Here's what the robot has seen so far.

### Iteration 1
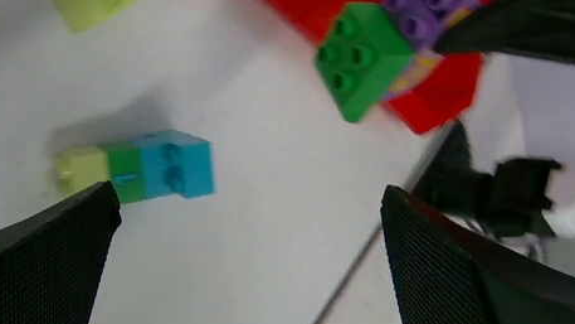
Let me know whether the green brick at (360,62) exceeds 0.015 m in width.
yes

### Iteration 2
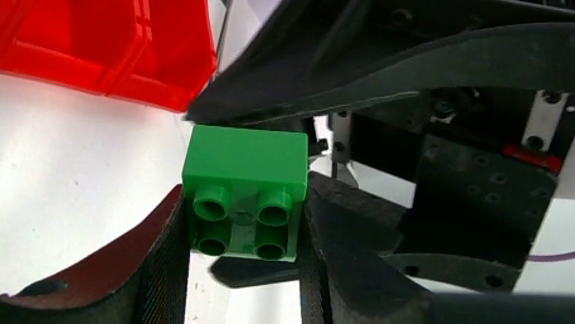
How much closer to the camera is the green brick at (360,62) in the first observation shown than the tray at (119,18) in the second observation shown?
0.246 m
